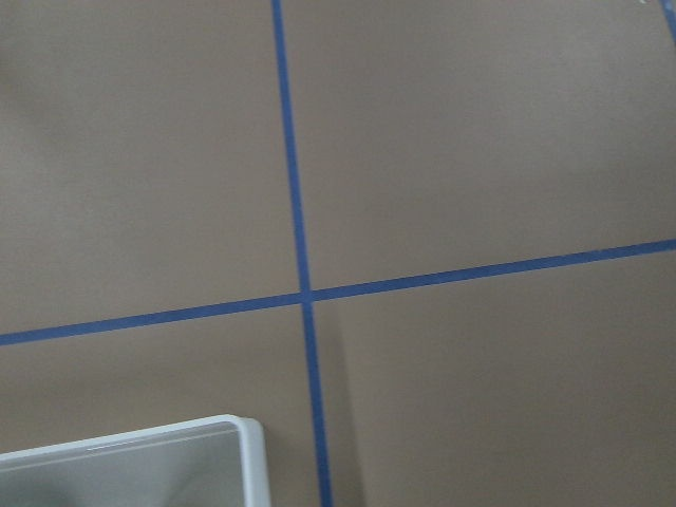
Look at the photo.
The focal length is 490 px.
(1) The spot at pixel [613, 389] nearer to the lens than the spot at pixel [540, 48]? (yes/no)
Solution: yes
(2) The spot at pixel [186, 454] nearer to the lens than the spot at pixel [91, 142]? (yes/no)
Solution: yes
(3) Distance of the spot at pixel [1, 260] from the lens? Tell me briefly.
Solution: Approximately 45.6 cm.
(4) Report the point-to-point distance between the spot at pixel [540, 48] and the spot at pixel [454, 284]. Tell me briefly.
Solution: Around 26.2 cm, point to point.
